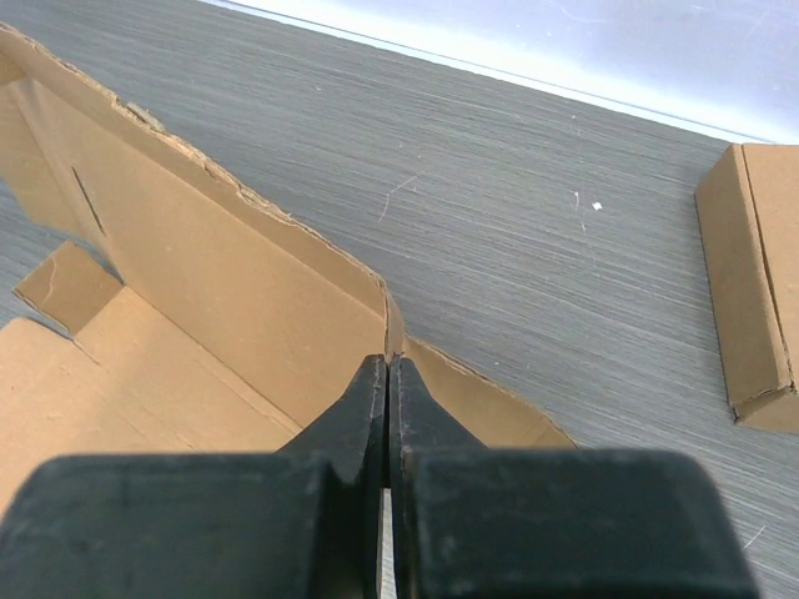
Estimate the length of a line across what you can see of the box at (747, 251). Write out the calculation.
True size ≈ 19.6 cm
Edge pixels: (747, 145), (747, 424)
Size in the image = 424 - 145 = 279 px
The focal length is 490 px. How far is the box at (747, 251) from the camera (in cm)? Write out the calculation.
Depth = focal length * true size / size in the image = 490 * 19.6 / 279 = 34.4 cm
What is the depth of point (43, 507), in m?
0.032
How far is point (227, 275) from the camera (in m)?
0.266
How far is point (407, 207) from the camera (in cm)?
42.0
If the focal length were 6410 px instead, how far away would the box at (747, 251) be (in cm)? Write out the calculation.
Depth = focal length * true size / size in the image = 6410 * 19.6 / 279 = 450.3 cm
